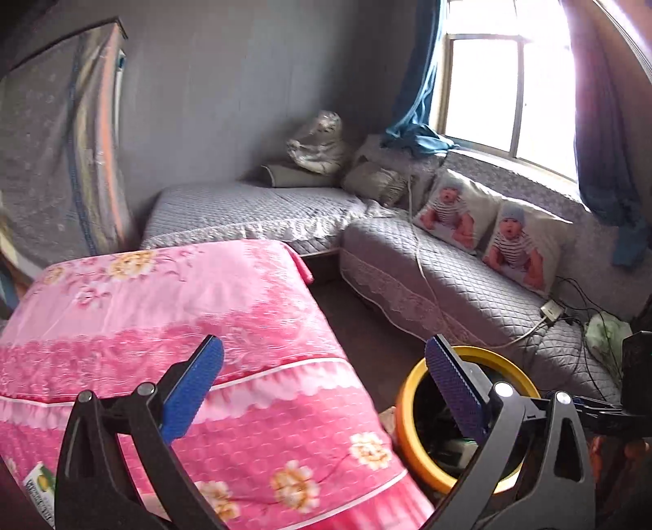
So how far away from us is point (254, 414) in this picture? Roughly 22.8 centimeters from the viewpoint.
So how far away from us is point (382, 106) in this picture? Roughly 210.6 centimeters from the viewpoint.
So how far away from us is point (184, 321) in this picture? Roughly 33.5 centimeters from the viewpoint.
